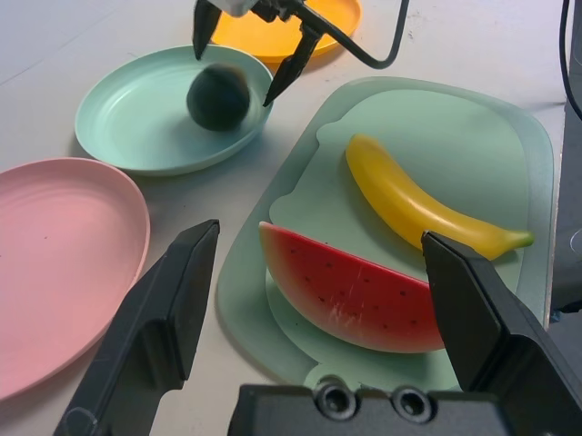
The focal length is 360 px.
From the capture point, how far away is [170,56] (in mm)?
394

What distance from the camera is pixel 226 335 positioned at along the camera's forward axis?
0.221 metres

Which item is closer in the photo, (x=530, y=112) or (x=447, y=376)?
(x=447, y=376)

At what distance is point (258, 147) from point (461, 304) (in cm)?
25.4

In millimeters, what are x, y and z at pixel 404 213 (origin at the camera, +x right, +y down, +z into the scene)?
(76, -4, 238)

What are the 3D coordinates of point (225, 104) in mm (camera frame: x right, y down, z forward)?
(-56, -100, 313)

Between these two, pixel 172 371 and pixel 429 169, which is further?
pixel 429 169

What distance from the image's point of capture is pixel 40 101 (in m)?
0.397

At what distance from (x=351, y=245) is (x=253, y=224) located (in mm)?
74

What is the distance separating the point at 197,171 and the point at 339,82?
0.179 meters

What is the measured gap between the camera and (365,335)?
0.633 feet

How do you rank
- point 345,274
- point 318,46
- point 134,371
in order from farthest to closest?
point 318,46 > point 345,274 > point 134,371

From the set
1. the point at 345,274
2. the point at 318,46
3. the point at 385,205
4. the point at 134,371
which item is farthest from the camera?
the point at 318,46

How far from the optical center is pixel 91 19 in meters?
0.508

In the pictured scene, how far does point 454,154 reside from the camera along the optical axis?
30.2 centimetres

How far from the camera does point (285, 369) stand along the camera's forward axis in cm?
20.4

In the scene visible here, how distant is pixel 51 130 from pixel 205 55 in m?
0.178

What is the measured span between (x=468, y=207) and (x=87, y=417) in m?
0.271

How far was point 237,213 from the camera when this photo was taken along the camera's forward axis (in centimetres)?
28.0

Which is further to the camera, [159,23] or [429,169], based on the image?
[159,23]

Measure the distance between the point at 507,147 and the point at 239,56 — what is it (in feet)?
0.899

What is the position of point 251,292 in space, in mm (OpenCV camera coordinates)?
(-25, 47, 235)

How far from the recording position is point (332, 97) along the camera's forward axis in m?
0.359
